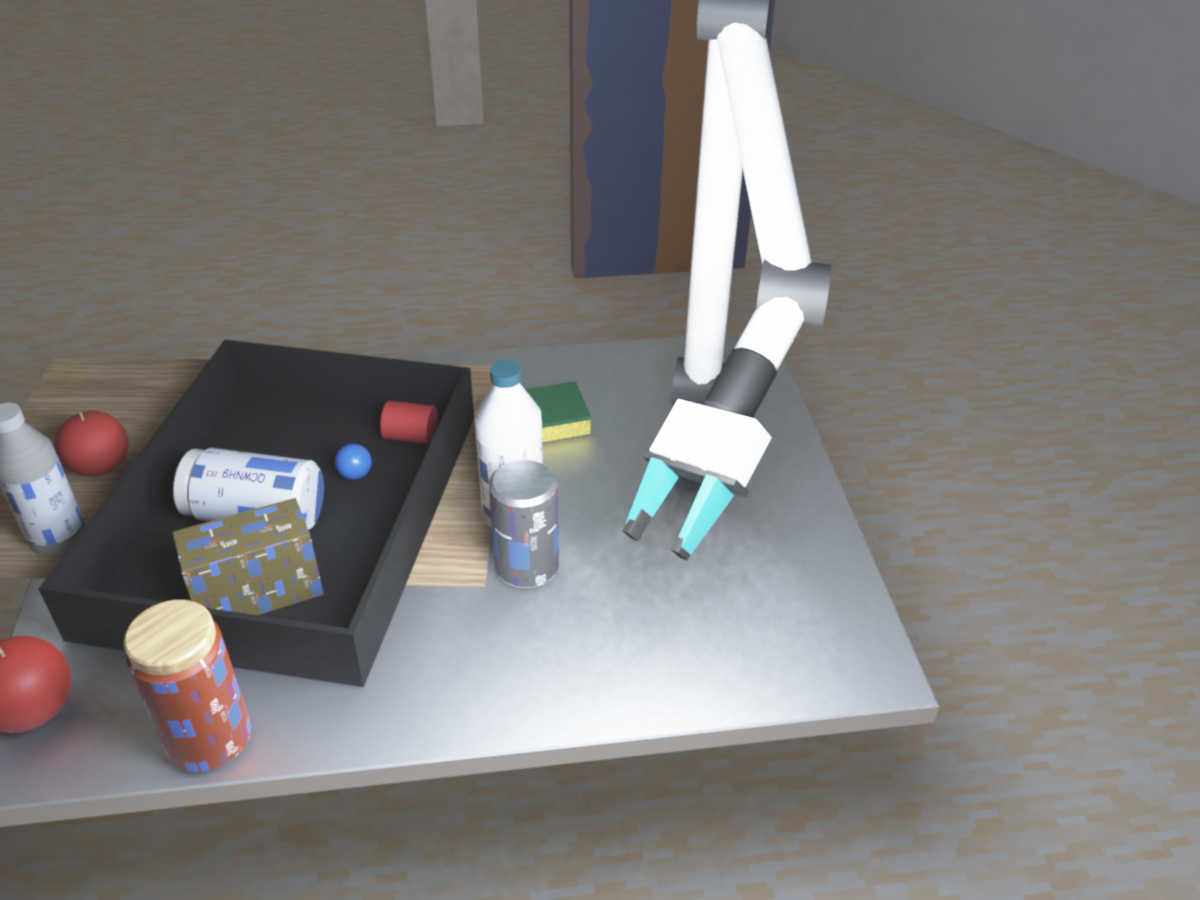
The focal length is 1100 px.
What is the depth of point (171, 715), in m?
0.89
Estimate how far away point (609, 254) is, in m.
2.69
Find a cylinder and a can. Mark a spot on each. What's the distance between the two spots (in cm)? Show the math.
Cylinder: pixel (409, 422), depth: about 124.2 cm
Can: pixel (525, 523), depth: about 104.5 cm
Offset in the image plane: about 17.7 cm
Depth offset = 124.2 - 104.5 = 19.7 cm
Total distance = sqrt(offset in the image plane^2 + depth offset^2) = sqrt(17.7^2 + 19.7^2) = 26.5 cm
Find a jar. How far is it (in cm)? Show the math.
Location: (244, 484)
Edges: (174, 480), (322, 498)
Span in the image = sqrt((322 - 174)^2 + (498 - 480)^2) = 149 px
Actual span: about 14.9 cm
Depth = focal length * actual span / span in the image = 1100 * 14.9 / 149 = 110.0 cm
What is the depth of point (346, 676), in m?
1.01
